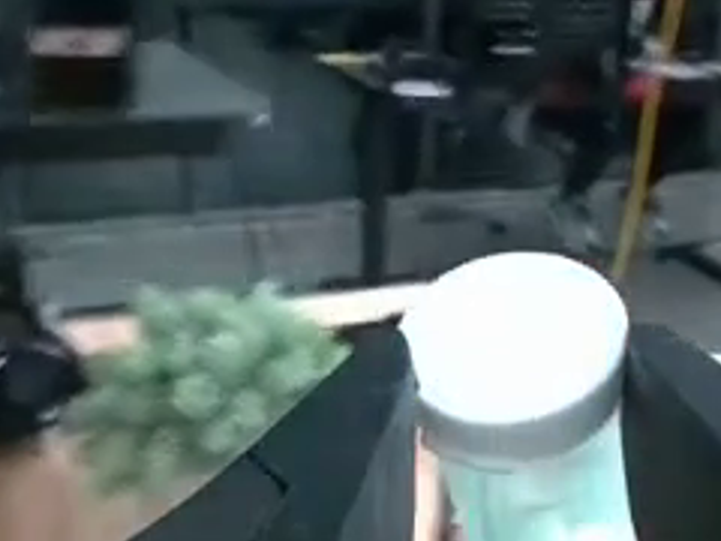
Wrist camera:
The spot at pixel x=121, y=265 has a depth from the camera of 3.37 m.
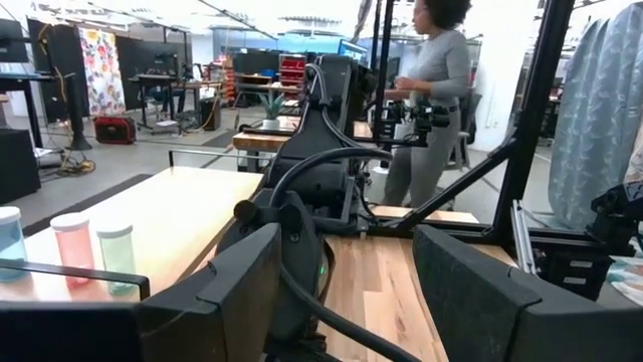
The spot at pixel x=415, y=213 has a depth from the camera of 0.72 m.
